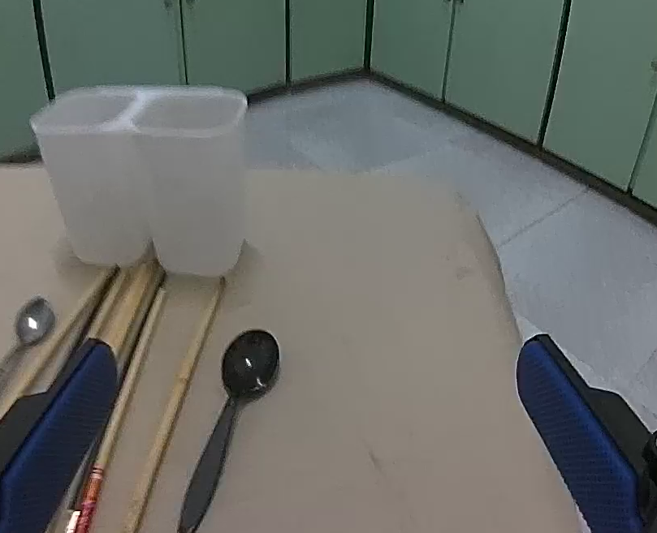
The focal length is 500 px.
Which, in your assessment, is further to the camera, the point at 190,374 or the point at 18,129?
the point at 18,129

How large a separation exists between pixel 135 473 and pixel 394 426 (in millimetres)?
145

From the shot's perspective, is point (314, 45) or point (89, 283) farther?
point (314, 45)

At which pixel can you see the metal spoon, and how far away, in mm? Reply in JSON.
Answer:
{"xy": [8, 367], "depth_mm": 279}

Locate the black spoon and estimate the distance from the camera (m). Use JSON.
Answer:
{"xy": [251, 367], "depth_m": 0.288}

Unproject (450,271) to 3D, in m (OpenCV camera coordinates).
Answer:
(0.094, 0.005, 0.379)

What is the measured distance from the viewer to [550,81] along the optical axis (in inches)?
56.35

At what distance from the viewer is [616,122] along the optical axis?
4.243ft

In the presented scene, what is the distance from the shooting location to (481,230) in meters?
0.432

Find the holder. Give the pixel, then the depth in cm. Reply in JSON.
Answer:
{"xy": [146, 173], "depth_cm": 30.3}

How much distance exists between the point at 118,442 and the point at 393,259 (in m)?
0.241

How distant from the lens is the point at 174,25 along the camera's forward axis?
1.488 m

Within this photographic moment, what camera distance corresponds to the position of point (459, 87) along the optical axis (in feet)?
5.781

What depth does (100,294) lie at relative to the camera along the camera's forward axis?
0.343 meters

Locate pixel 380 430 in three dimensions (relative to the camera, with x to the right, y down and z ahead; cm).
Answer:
(2.9, 9.3, 27.1)

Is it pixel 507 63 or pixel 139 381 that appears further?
pixel 507 63

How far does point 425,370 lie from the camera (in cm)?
30.5

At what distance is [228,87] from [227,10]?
0.296 m

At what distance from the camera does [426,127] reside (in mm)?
1776

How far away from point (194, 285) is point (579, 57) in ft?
4.726

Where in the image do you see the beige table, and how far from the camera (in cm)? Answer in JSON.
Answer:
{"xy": [398, 457], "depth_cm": 25.7}
